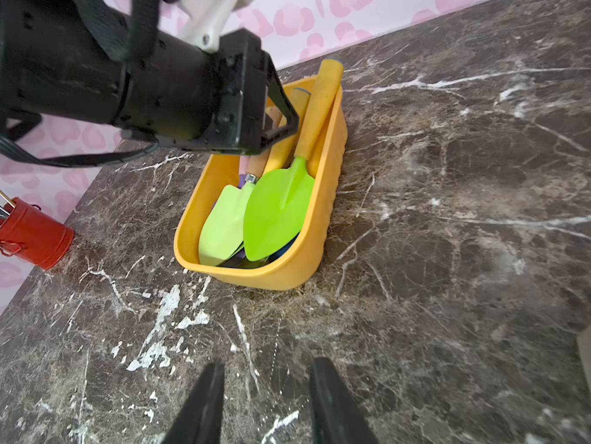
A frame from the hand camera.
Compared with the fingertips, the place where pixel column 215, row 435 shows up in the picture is lower.
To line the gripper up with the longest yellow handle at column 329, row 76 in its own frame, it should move 69 millimetres to the right and 70 millimetres up.
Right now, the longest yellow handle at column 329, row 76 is 285 millimetres from the gripper tips.
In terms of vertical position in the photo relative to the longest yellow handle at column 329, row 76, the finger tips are further down.
